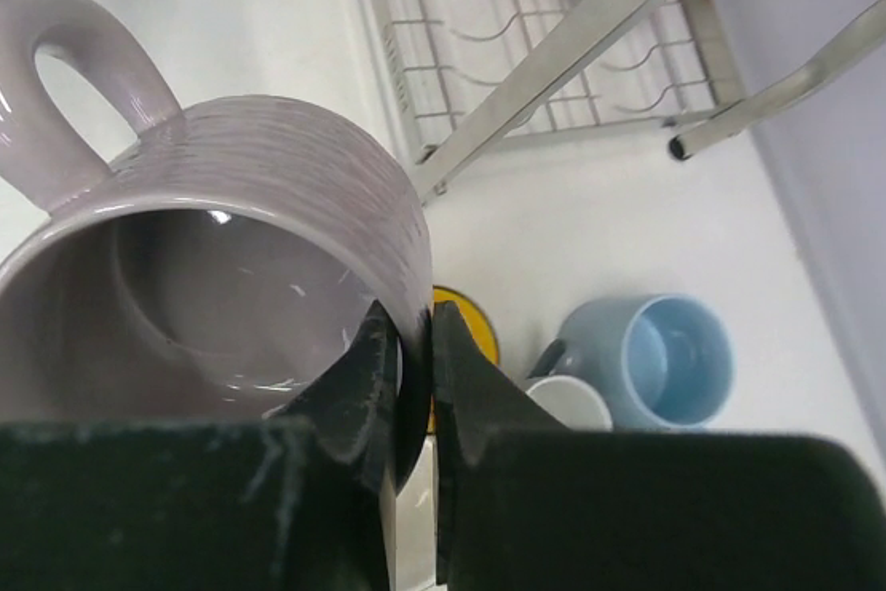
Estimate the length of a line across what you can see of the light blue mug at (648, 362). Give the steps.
Physical size ≈ 13.2 cm
Opposite edges: (538, 362), (731, 362)
Size in pixels = 731 − 538 = 193 px
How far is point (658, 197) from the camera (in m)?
0.546
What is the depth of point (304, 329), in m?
0.183
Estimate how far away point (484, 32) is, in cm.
53.0
